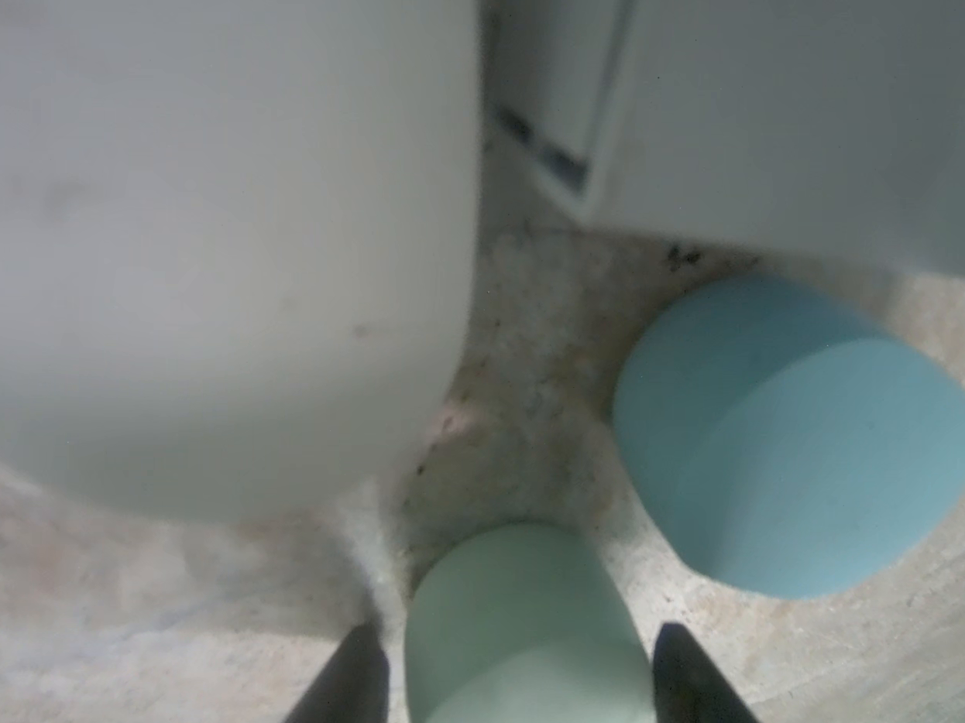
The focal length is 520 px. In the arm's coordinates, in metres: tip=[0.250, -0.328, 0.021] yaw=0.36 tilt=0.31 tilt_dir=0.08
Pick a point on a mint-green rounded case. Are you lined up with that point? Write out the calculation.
Mint-green rounded case: pixel (520, 663)
Where the gripper would land: (516, 643)
Offset right in the image ≈ -0.003 m
Offset up in the image ≈ 0.018 m (as if seen from straight overhead; perspective puts the point's pixel below the landing spot)
Image right, in the arm's axes = (cos(yaw), sin(yaw)) = (cos(0.36), sin(0.36)) = (0.936, 0.352)
Image up, in the arm's axes = (-sin(yaw), cos(yaw)) = (-0.352, 0.936)
Move = offset right · image right + offset up · image up = -0.003 · (0.936, 0.352) + 0.018 · (-0.352, 0.936) = (-0.009, 0.016) m
New position = tip + move = (0.250, -0.328) + (-0.009, 0.016) = (0.241, -0.312) m
Distance to move = √((-0.009)² + 0.016²) = 0.018 m
Lined up (within 0.02 m)? 0.018 < 0.02, so yes
